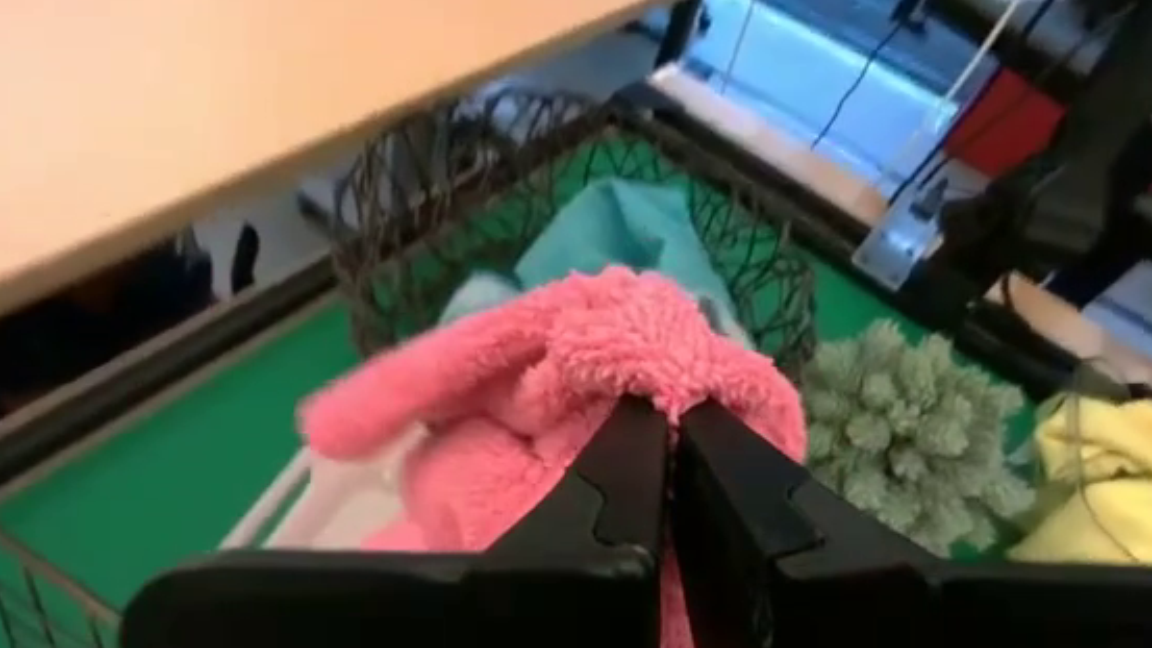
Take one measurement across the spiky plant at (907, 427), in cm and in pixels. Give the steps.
True size ≈ 14.0 cm
Edges: (810, 358), (1023, 509)
Size in the image = √((1023 - 810)² + (509 - 358)²) = 261 px
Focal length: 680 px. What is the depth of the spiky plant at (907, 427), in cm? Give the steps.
Distance from the camera = focal length · true size / size in the image = 680 · 14.0 / 261 = 36.5 cm
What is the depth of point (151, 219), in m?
0.47
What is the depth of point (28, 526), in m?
0.34
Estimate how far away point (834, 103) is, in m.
2.49
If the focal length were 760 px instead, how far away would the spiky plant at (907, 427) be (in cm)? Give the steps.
Distance from the camera = focal length · true size / size in the image = 760 · 14.0 / 261 = 40.8 cm
